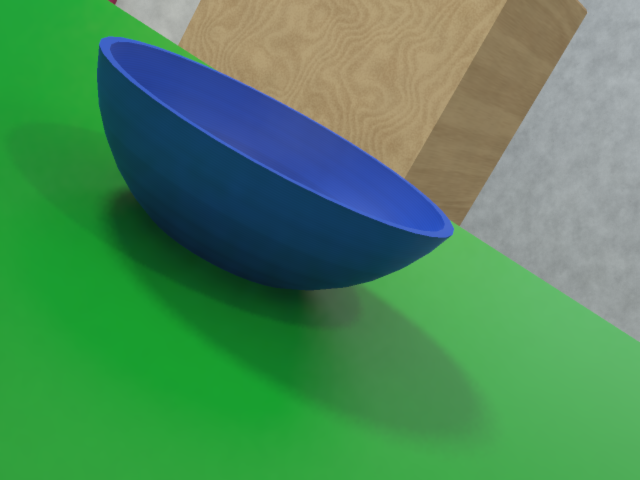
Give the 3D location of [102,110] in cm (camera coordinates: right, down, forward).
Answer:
(-5.7, -3.4, 26.5)

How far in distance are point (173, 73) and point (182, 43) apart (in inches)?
48.36

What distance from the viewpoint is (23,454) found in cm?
14.9

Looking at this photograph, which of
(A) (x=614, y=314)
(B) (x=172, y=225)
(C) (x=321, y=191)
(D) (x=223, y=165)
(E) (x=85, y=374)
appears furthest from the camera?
(A) (x=614, y=314)

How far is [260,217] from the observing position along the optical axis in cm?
24.2

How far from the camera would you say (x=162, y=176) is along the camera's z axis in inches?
9.76

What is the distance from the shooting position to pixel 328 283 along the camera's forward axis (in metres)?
0.268

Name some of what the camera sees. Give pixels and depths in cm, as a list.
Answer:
- bowl (246, 194): 23.9 cm

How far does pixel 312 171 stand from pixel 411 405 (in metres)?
0.108

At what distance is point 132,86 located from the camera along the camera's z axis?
9.63 inches

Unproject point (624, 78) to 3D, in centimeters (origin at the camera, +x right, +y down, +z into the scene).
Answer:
(109.6, -58.1, 366.0)

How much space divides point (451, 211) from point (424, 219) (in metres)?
1.343

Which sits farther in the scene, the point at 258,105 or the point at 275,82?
the point at 275,82

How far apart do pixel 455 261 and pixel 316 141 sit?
0.416 ft

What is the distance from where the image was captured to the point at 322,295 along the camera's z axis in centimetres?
29.7

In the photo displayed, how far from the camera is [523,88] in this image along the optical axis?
1577mm

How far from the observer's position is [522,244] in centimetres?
382.2
